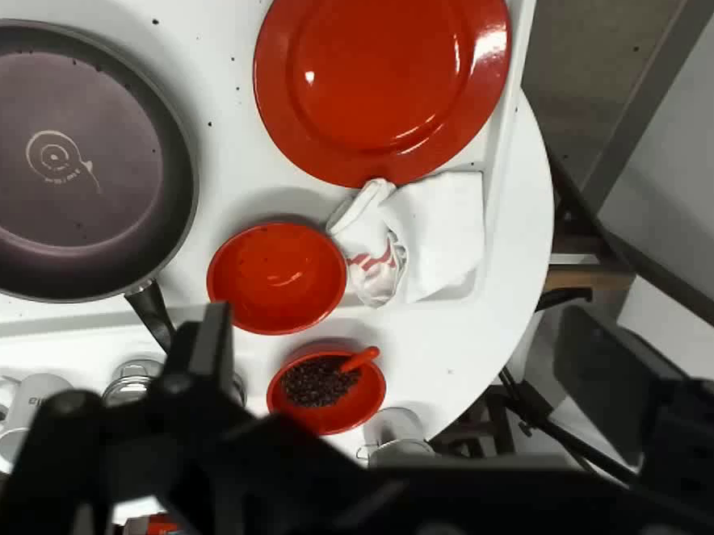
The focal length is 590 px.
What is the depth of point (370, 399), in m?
0.874
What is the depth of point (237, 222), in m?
0.703
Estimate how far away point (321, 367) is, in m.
0.848
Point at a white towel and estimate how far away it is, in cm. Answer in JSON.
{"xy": [407, 231], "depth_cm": 67.4}
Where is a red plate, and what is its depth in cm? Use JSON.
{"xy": [382, 49], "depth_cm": 59.4}
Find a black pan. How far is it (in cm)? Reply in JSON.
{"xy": [38, 174], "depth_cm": 65.0}
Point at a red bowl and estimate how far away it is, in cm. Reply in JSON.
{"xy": [278, 265], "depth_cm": 73.6}
